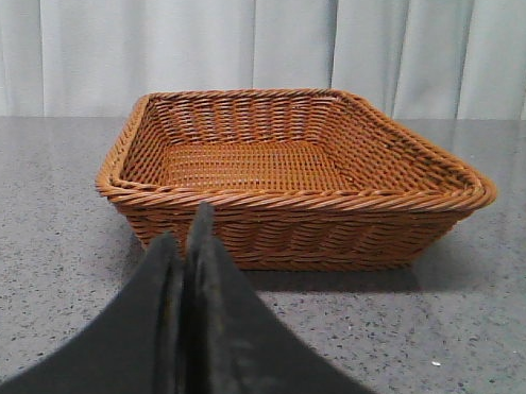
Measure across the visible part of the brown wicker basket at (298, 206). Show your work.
Real span ~ 24.1 cm
Opposite edges: (96, 180), (490, 180)
Span in the image = 490 - 96 = 394 px
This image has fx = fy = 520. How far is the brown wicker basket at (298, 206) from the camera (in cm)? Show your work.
Depth = focal length * real span / span in the image = 520 * 24.1 / 394 = 31.8 cm
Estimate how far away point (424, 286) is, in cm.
32.9
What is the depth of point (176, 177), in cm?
49.7
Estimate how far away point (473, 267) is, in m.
0.352
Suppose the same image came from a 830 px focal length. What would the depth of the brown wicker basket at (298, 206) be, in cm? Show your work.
Depth = focal length * real span / span in the image = 830 * 24.1 / 394 = 50.8 cm
